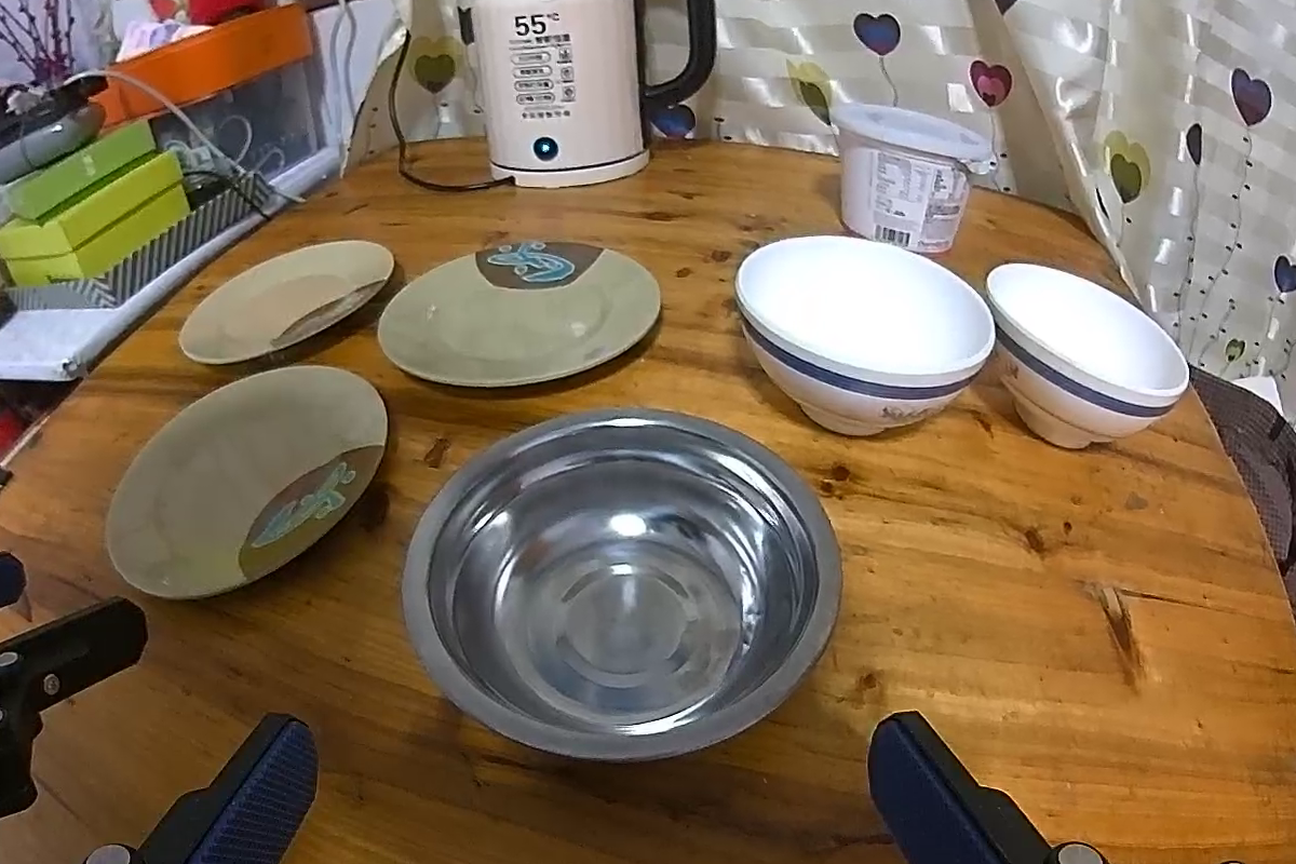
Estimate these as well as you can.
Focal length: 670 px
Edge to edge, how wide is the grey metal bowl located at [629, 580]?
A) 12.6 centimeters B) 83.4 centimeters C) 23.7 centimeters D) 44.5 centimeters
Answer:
A
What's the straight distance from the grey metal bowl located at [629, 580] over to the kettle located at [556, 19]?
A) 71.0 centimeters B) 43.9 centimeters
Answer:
B
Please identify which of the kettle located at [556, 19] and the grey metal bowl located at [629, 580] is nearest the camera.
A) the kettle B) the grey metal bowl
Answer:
B
